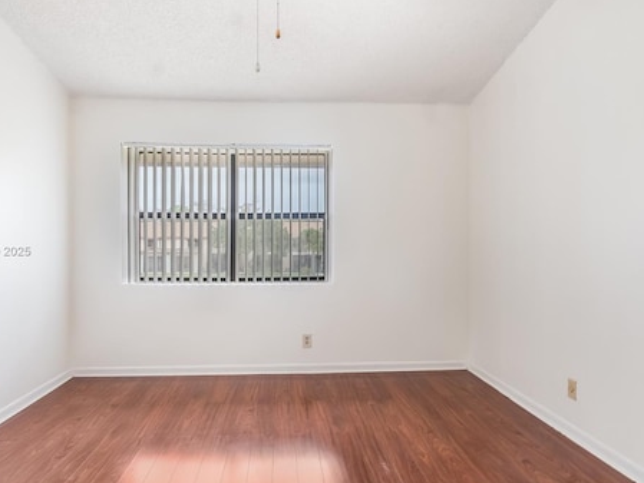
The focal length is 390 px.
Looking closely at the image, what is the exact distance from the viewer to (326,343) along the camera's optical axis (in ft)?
11.0

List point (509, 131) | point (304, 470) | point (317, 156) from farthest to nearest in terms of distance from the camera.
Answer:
point (317, 156) > point (509, 131) > point (304, 470)

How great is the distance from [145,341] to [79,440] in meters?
1.13

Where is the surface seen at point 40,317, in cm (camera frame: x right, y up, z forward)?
(-204, -55, 273)

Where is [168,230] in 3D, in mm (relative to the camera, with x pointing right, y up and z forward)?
(-1330, 95, 3315)

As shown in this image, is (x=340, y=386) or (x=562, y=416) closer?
(x=562, y=416)

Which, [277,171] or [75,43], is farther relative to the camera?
[277,171]

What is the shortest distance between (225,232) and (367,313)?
4.67ft

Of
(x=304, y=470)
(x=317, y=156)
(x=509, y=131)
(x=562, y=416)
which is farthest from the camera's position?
(x=317, y=156)

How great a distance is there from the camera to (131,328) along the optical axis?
320cm

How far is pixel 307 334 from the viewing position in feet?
11.0

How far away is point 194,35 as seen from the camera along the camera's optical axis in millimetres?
2602

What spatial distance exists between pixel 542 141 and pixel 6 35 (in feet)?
11.3

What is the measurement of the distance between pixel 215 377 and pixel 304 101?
2.45 meters

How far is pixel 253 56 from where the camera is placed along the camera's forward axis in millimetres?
2816

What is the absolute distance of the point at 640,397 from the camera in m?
1.89

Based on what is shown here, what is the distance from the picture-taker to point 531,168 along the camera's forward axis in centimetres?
270

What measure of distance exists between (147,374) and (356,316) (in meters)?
1.84

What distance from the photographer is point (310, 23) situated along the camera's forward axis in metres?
2.58

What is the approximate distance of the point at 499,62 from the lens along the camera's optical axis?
3008mm

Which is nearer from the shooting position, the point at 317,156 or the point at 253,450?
the point at 253,450

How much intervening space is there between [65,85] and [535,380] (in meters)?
4.06

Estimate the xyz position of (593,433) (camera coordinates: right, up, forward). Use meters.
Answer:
(1.44, -1.03, 2.13)
